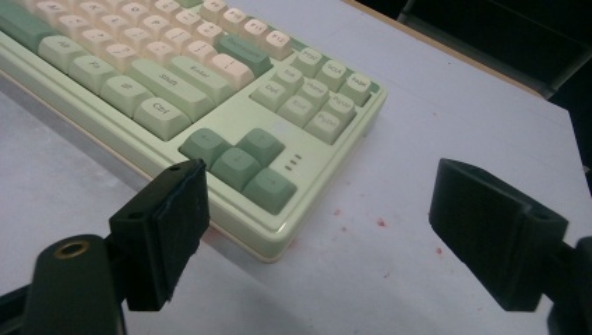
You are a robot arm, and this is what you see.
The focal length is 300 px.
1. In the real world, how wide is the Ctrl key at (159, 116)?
2.2 cm.
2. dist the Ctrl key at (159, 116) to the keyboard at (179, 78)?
3.3 cm.
